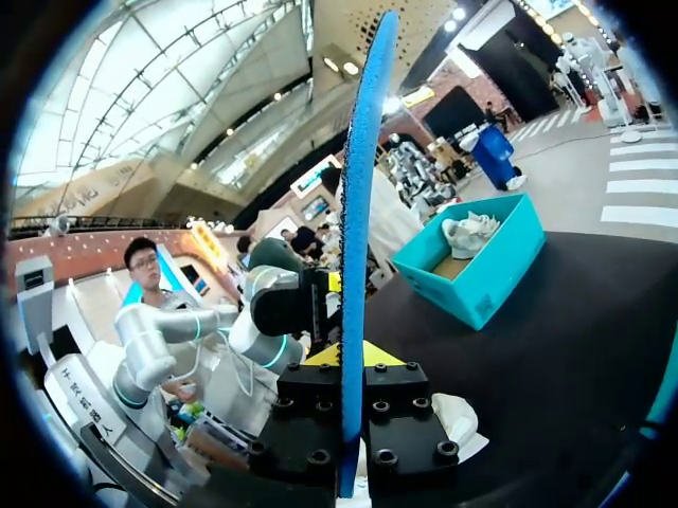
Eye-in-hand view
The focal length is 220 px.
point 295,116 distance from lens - 217 in
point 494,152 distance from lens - 87 in
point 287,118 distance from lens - 213 in
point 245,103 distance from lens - 156 in
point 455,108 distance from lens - 184 in
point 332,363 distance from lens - 3 in
